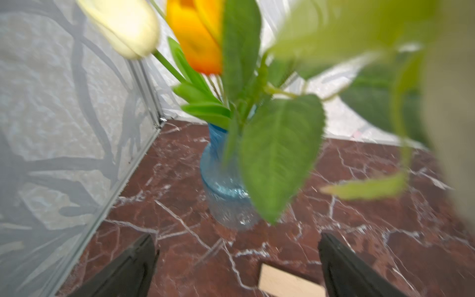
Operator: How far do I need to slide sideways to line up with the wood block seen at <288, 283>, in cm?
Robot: Right 7.5 cm.
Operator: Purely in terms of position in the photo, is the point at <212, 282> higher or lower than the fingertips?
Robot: Lower.
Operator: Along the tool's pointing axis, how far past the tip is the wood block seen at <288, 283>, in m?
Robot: 0.069 m.
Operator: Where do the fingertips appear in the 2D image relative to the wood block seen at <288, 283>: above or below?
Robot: Above.
